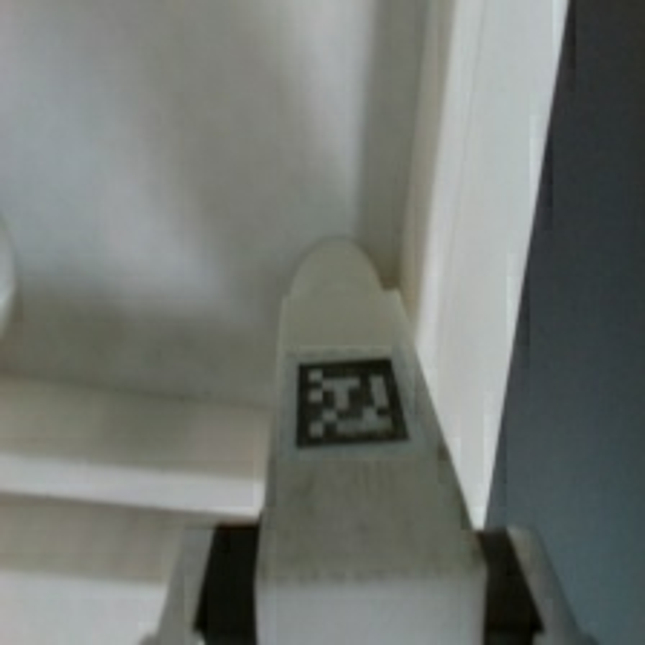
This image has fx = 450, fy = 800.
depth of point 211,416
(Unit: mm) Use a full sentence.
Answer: The camera's distance to point 211,416 comes out to 133 millimeters.
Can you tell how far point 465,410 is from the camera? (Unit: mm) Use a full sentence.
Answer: Point 465,410 is at a depth of 123 millimeters.
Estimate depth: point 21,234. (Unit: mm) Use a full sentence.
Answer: Point 21,234 lies at roughly 125 millimeters from the camera.
